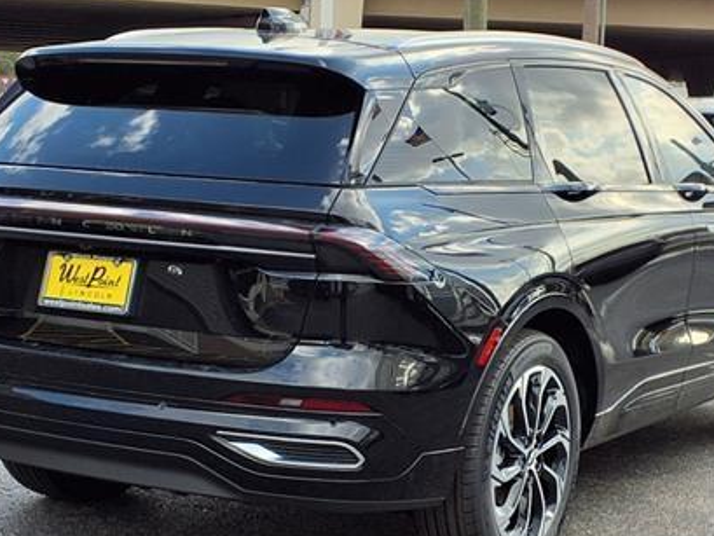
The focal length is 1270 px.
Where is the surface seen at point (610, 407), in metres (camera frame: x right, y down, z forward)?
(0.89, 0.49, 4.46)

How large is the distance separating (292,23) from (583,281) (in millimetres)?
1339

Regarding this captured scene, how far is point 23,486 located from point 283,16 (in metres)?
2.02

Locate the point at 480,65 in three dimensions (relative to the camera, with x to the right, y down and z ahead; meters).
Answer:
(0.41, -0.67, 4.22)

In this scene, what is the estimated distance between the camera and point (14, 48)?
67.8 m

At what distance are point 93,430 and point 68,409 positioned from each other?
10 cm

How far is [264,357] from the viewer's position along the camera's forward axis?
3442 mm

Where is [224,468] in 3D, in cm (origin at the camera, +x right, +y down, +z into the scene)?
(-36, 54, 344)

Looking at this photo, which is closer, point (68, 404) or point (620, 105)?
point (68, 404)

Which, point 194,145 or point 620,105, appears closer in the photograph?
point 194,145

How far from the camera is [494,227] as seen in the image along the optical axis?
3.86 m

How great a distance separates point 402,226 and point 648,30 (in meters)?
42.1

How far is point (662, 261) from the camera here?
476cm

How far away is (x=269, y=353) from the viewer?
344cm

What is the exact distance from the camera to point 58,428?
3.65 metres

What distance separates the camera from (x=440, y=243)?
11.9 ft

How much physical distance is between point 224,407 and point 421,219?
2.51 ft

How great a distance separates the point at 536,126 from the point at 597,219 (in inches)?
15.1

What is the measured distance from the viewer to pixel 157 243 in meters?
3.50

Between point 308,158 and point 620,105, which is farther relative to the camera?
point 620,105

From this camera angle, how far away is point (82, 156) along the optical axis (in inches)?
149
